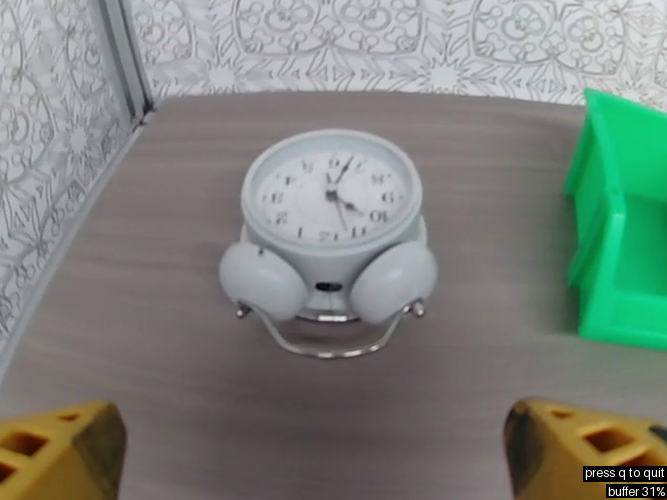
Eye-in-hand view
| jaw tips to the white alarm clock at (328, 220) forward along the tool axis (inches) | 6.0 |
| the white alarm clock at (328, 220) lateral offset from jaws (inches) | right 0.4 |
